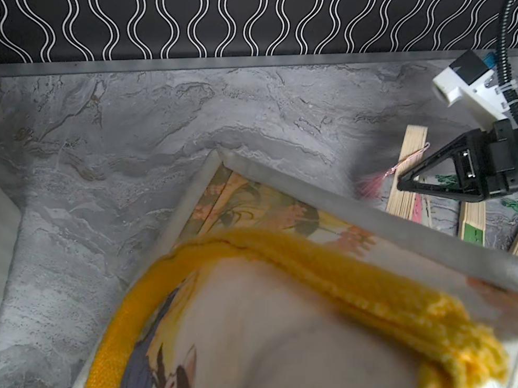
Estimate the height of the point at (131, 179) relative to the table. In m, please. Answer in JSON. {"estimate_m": 0.000}
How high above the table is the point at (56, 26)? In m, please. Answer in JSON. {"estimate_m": 0.034}
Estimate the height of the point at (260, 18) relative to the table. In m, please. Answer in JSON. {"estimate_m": 0.041}
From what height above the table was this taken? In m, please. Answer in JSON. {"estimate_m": 0.396}
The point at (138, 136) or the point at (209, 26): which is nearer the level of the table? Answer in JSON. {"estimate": "point at (138, 136)"}
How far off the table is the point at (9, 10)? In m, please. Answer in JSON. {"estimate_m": 0.056}
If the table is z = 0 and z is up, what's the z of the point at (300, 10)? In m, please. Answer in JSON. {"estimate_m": 0.052}
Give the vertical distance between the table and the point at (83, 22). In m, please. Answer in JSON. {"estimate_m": 0.038}
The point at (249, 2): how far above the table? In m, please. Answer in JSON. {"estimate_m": 0.064}
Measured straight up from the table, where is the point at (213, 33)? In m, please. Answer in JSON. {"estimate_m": 0.020}
